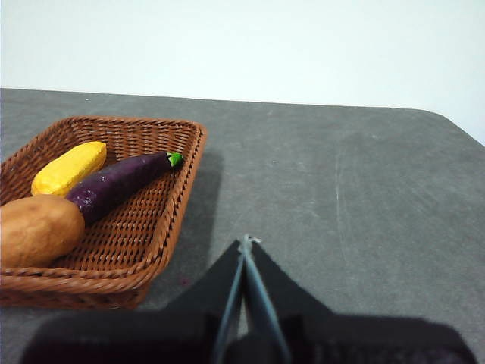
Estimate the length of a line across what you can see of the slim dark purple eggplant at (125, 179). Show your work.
Physical size: about 3.9 cm
Edge pixels: (114, 163), (135, 193)
Size in the image = sqrt((135 - 114)^2 + (193 - 163)^2) = 37 px
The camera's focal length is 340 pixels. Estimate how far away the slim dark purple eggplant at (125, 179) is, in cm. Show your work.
Depth = focal length * physical size / size in the image = 340 * 3.9 / 37 = 35.8 cm
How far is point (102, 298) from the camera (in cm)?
25.0
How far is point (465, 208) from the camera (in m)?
0.425
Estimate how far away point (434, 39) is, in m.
0.659
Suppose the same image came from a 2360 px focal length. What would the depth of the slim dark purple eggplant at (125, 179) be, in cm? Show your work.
Depth = focal length * physical size / size in the image = 2360 * 3.9 / 37 = 248.8 cm
